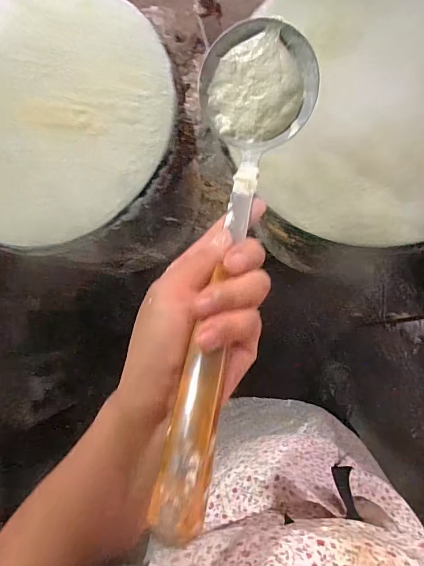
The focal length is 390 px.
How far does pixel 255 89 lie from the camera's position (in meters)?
0.317

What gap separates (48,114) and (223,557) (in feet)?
1.771

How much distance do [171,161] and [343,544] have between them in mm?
465

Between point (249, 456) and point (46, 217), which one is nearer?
point (249, 456)

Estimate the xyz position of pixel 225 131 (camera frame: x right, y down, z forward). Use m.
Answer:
(0.012, -0.129, 0.336)

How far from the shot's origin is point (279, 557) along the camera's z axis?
234 millimetres

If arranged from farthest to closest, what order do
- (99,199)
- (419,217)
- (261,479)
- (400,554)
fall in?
1. (99,199)
2. (419,217)
3. (261,479)
4. (400,554)

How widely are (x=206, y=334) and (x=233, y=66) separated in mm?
229

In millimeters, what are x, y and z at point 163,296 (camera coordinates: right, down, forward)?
(-29, 8, 235)

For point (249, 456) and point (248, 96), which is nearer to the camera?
point (248, 96)

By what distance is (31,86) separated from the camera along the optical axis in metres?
0.532

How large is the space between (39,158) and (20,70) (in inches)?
4.69

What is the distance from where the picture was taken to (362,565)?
239 millimetres

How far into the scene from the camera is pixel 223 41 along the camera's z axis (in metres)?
0.313

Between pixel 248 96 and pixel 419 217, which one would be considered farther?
pixel 419 217

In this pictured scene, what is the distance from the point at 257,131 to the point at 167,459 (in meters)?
0.259

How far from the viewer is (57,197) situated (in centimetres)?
53.6

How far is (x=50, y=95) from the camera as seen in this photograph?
53.1 cm

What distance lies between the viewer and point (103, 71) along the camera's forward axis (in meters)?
0.543

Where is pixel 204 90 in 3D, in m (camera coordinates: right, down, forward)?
(-0.006, -0.163, 0.333)

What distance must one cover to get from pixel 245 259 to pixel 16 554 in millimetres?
248

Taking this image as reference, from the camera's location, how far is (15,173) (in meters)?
0.538

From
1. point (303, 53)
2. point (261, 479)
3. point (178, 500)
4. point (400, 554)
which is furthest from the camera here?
point (261, 479)
